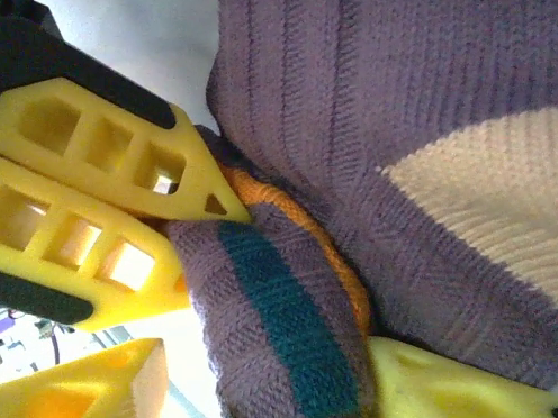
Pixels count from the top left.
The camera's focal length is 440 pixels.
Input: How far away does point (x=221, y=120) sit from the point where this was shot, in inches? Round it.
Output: approx. 4 inches
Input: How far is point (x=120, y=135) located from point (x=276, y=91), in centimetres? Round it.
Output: approx. 4 centimetres
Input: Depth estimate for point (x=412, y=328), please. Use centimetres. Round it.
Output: approx. 9 centimetres
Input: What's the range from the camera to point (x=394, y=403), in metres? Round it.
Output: approx. 0.07 metres
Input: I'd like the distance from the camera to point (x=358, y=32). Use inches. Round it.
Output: approx. 3 inches
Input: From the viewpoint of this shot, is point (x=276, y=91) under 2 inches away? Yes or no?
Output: no
